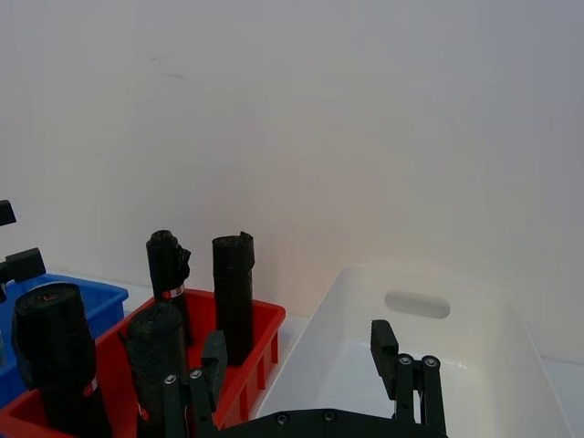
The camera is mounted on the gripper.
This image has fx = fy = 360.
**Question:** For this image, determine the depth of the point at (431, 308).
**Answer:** 18.0 inches

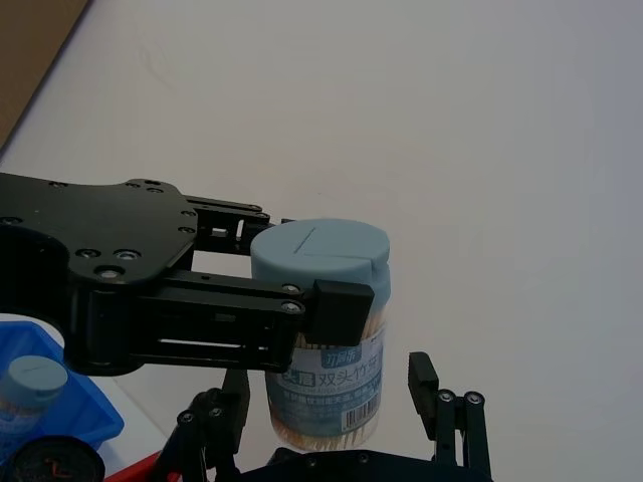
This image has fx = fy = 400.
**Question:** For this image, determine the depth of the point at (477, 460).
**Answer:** 4.7 inches

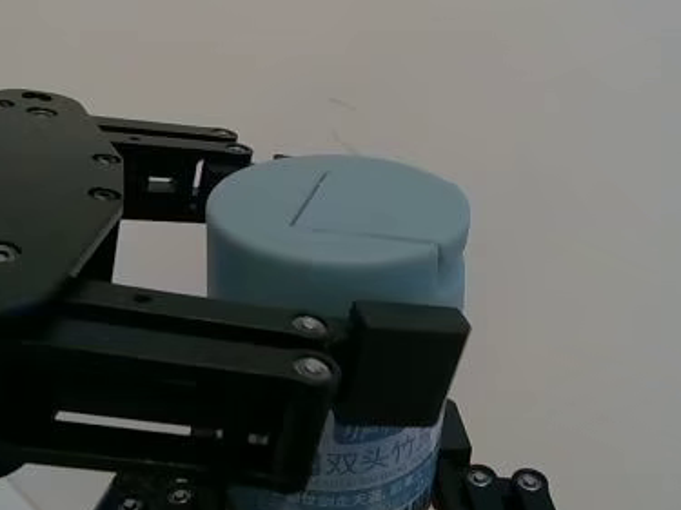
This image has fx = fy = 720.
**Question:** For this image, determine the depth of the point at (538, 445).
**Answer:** 17.0 inches

